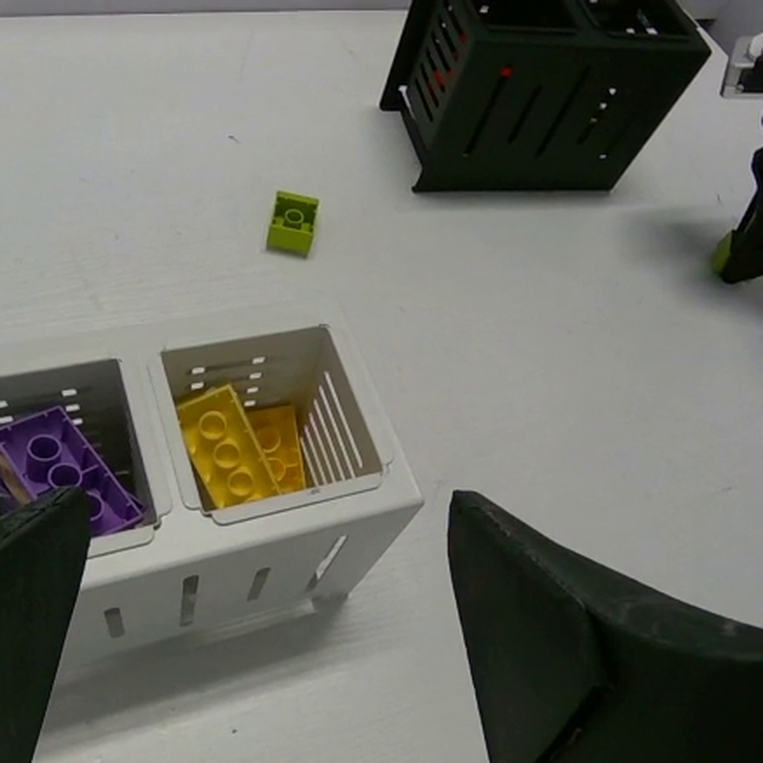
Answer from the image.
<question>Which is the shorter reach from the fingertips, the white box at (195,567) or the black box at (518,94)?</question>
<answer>The white box is the nearer one.</answer>
